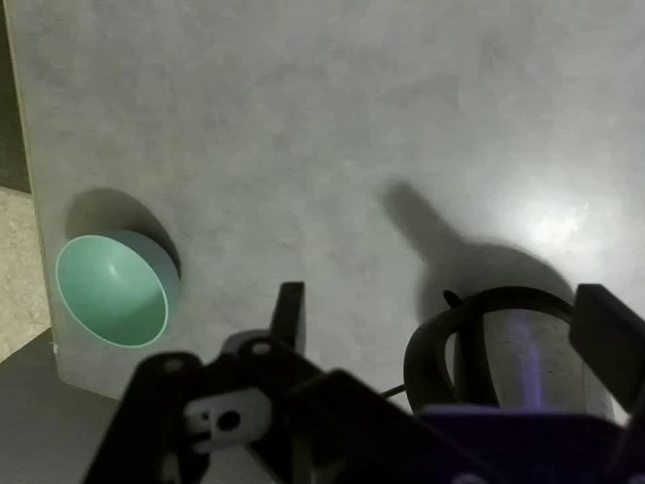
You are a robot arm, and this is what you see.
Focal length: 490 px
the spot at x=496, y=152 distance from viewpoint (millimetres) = 472
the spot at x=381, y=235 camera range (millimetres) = 543
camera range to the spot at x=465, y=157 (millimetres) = 483
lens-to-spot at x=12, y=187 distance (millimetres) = 1688
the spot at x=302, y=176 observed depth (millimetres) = 542
